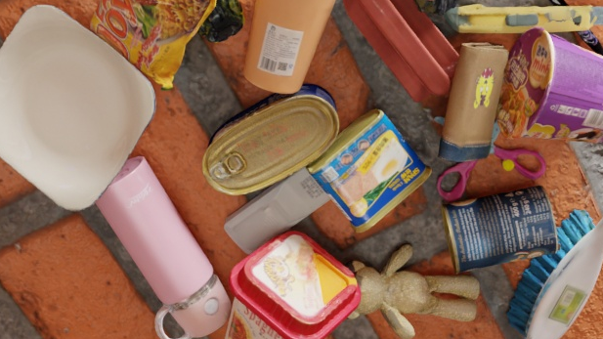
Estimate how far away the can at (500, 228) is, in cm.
95.0
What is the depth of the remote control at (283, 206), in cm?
95.2
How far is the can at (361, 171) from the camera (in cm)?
91.6
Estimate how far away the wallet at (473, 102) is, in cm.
88.7
